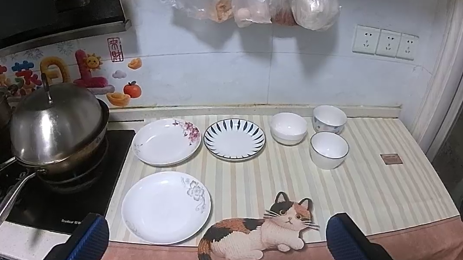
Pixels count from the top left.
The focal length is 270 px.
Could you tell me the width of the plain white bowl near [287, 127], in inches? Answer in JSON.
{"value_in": 4.3}

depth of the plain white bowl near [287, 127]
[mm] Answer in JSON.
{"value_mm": 752}

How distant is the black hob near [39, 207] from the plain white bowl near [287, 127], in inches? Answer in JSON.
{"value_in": 28.9}

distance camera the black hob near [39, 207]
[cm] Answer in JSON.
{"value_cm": 57.6}

